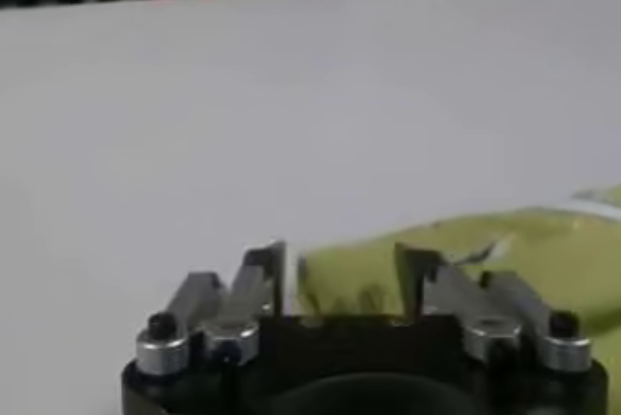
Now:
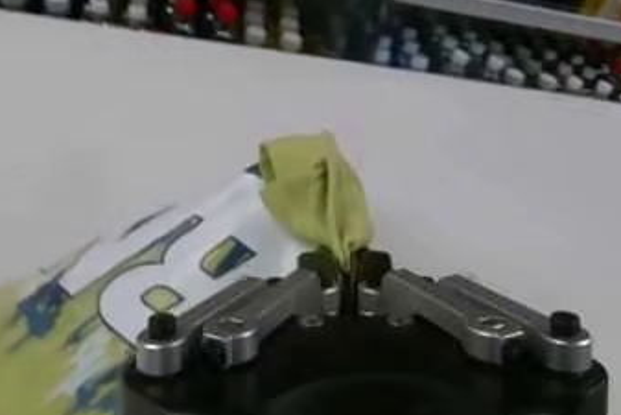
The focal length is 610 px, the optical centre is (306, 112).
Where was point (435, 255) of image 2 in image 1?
[562, 106]
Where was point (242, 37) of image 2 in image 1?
hidden
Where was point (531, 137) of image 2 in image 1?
[585, 4]
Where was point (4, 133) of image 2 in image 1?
[106, 99]
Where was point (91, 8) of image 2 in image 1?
hidden
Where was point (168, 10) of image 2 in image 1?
hidden
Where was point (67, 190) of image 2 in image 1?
[195, 129]
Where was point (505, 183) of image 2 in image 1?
[586, 42]
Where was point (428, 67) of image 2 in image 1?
hidden
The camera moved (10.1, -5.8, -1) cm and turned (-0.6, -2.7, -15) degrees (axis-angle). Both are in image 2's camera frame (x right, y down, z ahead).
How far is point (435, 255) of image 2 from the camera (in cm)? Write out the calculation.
Match in image 1: (562, 106)
Lens distortion: small
With the camera's turn undone = (562, 106) rotated by (0.6, 2.7, 15) degrees = (590, 171)
Parallax in x = 590 - 435 = 155 px
Pixels from centre = 590 - 306 = 284 px
Depth = (focal length * move right - pixels from centre * move ahead) / parallax = (610 * 10.1 - 284 * (-1)) / 155 = (6161 - (-284)) / 155 = 6445 / 155 = 41.6 cm
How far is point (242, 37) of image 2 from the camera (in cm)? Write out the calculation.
Match in image 1: hidden, so can't triangulate
Estimated depth: about 119.8 cm
